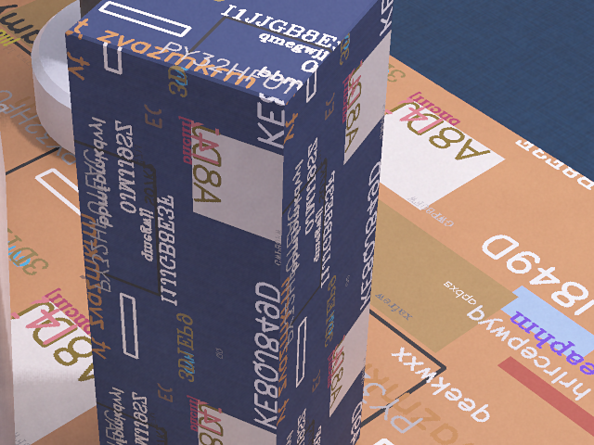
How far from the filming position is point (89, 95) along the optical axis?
46.9 centimetres

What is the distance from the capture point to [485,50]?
197.4cm

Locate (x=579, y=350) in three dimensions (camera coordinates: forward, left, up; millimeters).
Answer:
(662, -119, -54)

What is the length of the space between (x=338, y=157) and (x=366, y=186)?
0.124ft

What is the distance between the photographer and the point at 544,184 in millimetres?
745

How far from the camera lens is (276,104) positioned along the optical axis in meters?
0.435

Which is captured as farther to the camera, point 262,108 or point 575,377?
point 575,377

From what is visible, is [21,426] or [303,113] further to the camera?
[21,426]

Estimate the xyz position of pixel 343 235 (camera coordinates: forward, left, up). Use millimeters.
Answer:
(520, -15, -4)

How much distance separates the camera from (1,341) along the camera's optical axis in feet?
1.900

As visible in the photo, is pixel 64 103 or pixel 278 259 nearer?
pixel 278 259

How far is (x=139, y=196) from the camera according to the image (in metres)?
0.485

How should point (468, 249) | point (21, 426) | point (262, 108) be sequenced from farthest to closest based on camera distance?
point (468, 249)
point (21, 426)
point (262, 108)

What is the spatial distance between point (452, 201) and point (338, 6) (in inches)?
10.85

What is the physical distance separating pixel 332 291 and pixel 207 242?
2.47 inches

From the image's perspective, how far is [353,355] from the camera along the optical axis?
57.6 cm

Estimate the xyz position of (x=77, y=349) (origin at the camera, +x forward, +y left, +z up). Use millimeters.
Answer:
(655, 91, -53)

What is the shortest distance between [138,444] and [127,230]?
10.2 cm

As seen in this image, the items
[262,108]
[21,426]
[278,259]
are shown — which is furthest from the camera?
[21,426]

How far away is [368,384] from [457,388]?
0.036 meters

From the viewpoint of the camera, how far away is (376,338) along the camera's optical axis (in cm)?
66.4

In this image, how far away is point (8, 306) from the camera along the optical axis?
0.660m

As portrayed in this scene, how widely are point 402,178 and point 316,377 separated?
0.220 metres
